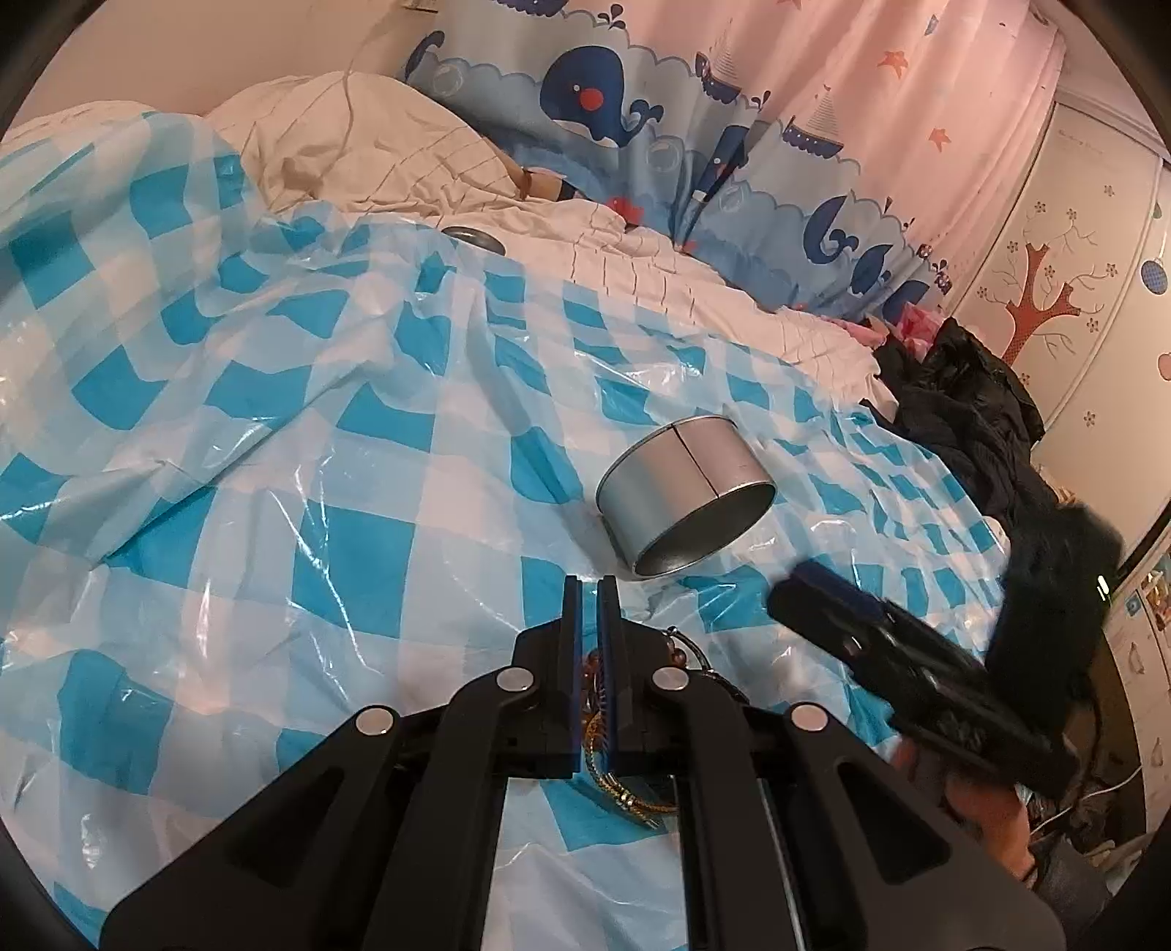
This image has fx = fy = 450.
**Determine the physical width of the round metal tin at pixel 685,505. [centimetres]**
About 9.5 centimetres.

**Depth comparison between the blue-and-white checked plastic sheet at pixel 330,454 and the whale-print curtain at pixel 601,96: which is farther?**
The whale-print curtain is more distant.

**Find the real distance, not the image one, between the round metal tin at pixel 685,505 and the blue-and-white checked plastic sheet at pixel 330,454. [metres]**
About 0.180 metres apart.

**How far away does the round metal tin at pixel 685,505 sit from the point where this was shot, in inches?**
It's roughly 8.6 inches from the lens.

